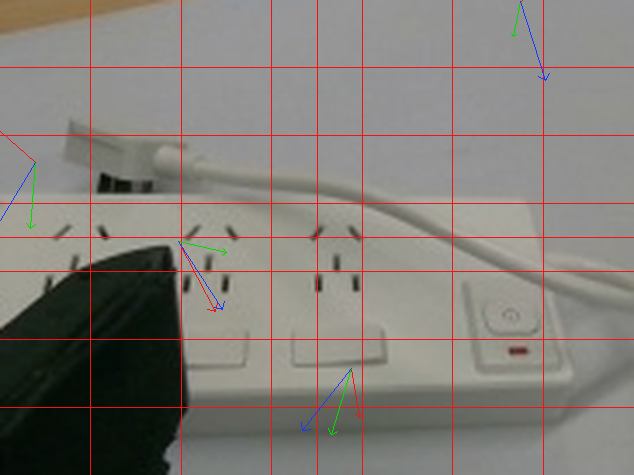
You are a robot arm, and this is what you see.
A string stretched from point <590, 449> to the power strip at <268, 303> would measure 120 mm.
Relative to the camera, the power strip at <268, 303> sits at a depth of 256 mm.
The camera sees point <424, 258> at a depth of 270 mm.
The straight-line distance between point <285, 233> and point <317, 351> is 53 mm.
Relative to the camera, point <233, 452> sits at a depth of 247 mm.
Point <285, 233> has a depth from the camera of 277 mm.
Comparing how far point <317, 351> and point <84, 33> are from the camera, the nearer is point <317, 351>.
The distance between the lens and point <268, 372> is 238 mm.
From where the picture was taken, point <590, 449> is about 246 mm away.
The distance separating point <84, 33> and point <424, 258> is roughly 236 mm.
